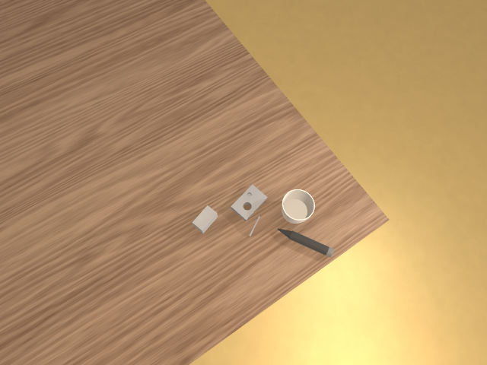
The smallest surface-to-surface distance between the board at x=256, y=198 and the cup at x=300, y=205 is 32 millimeters.
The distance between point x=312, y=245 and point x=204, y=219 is 204 millimeters.
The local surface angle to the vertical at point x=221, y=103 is 90°.
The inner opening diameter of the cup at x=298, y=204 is 56 millimeters.
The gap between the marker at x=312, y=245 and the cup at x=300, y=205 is 14 millimeters.
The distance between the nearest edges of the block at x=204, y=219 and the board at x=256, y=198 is 30 millimeters.
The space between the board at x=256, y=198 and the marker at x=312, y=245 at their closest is 54 millimeters.
